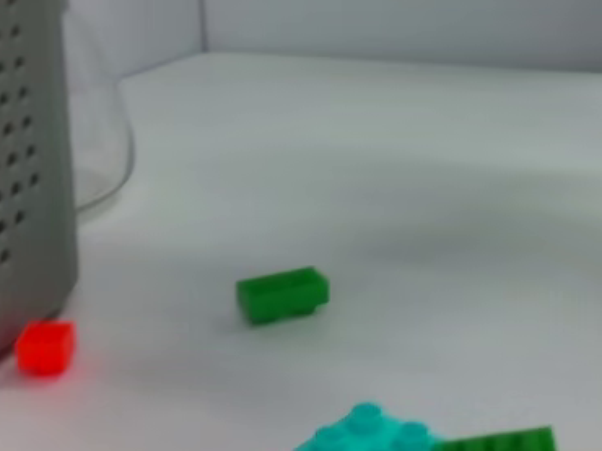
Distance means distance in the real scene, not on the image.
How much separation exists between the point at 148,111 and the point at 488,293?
371mm

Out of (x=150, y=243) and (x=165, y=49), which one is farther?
(x=165, y=49)

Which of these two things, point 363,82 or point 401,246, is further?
point 363,82

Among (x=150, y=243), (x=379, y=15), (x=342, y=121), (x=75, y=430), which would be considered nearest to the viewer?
(x=75, y=430)

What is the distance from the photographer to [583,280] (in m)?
0.387

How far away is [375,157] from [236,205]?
0.105 m

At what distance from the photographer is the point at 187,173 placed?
54.6 centimetres

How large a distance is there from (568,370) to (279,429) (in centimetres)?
9.7

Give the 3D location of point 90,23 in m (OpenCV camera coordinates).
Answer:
(-0.160, -0.153, 0.749)

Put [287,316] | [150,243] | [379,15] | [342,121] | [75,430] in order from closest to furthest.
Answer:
[75,430], [287,316], [150,243], [342,121], [379,15]

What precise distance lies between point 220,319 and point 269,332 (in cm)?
2.2

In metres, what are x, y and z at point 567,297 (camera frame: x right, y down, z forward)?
(0.100, 0.027, 0.375)

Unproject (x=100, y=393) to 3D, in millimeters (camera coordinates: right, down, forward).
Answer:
(-64, 53, 322)

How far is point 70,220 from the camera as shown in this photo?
0.366 meters

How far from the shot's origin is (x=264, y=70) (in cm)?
80.7

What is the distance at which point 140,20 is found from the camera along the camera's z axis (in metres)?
0.804

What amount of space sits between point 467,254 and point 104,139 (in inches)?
8.26

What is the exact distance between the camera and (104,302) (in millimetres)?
388

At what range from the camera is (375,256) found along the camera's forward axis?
0.420 meters

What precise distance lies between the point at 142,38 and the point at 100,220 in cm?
36.7

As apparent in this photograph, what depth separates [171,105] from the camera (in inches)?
27.60

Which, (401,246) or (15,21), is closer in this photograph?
(15,21)

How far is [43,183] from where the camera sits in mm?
344
